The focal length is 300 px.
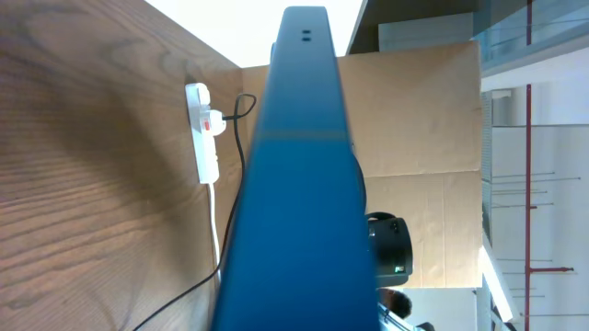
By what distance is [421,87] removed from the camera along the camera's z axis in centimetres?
93.6

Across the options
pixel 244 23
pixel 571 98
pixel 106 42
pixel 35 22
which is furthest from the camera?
pixel 571 98

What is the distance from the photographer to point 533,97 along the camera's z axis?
8.689ft

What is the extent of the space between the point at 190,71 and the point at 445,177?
2.697 ft

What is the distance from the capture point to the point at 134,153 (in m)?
0.417

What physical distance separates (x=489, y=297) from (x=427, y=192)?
3193 mm

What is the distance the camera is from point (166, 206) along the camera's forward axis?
1.610 ft

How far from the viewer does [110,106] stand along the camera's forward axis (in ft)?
1.229

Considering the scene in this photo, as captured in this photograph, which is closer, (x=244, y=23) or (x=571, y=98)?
(x=244, y=23)

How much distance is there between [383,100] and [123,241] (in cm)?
82.3

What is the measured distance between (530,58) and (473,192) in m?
1.825

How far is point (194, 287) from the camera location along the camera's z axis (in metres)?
0.563

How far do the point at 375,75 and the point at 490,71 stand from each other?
2150 mm

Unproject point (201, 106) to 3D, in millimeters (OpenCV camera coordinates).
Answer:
(-189, -118, 588)

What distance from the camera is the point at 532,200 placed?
2.912 m

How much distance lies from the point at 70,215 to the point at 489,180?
3.412 metres

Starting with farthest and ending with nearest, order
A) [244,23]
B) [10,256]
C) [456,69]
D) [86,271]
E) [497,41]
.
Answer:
[497,41], [456,69], [244,23], [86,271], [10,256]

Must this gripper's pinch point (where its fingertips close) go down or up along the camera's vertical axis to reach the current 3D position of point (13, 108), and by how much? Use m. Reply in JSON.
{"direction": "up", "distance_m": 0.083}

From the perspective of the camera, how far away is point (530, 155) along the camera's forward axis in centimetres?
285.1

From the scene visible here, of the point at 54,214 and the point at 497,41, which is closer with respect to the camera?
the point at 54,214

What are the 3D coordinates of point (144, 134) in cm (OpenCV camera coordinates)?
(-22.7, -4.6, 44.3)

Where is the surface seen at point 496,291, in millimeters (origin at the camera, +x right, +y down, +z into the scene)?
(1852, 1163, 2746)

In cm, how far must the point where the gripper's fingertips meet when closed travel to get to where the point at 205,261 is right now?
59.5

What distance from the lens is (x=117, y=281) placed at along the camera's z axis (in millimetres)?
365

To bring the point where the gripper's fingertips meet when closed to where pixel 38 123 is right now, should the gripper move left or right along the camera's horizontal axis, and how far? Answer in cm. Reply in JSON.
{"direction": "left", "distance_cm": 24.0}

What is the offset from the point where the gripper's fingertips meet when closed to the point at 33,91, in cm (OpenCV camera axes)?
(-24.2, -10.2, 17.8)
